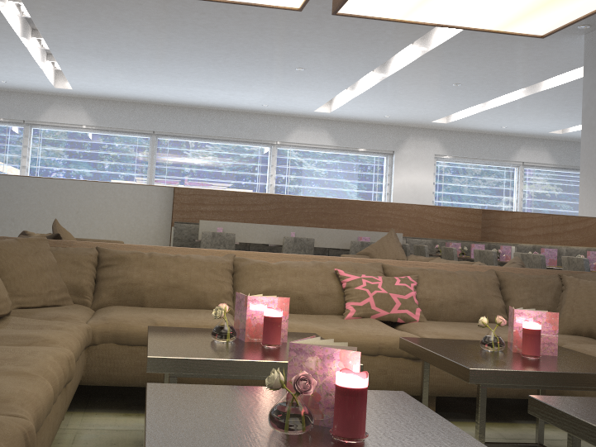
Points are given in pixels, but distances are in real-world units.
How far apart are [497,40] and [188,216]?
11.2ft

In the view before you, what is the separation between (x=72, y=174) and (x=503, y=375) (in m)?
8.74

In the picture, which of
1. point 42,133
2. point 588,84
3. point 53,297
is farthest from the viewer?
point 42,133

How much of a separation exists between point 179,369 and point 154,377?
36.2 inches

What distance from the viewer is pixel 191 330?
9.06 ft

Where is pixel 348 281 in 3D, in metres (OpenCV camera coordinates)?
(0.25, 0.29, 3.68)

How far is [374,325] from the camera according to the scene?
343cm

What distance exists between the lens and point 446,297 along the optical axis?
3813mm

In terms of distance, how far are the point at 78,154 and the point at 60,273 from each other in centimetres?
714

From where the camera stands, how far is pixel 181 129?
1028 centimetres

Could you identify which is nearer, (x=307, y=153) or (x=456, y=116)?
(x=456, y=116)

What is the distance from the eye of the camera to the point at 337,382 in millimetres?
1430

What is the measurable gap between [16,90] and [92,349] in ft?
25.4

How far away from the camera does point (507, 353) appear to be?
275 centimetres

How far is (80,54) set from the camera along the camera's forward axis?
736 cm

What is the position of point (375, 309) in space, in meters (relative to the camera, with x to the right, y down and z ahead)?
(0.38, 0.42, 3.63)

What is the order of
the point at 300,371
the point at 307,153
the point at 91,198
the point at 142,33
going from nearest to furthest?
the point at 300,371, the point at 91,198, the point at 142,33, the point at 307,153

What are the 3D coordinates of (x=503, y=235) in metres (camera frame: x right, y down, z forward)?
(1.17, 0.06, 4.26)

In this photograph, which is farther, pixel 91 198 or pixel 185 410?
pixel 91 198

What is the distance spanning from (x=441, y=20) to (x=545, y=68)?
372 cm

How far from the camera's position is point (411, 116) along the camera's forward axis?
33.0 ft

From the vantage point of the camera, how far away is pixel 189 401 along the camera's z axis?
5.37ft
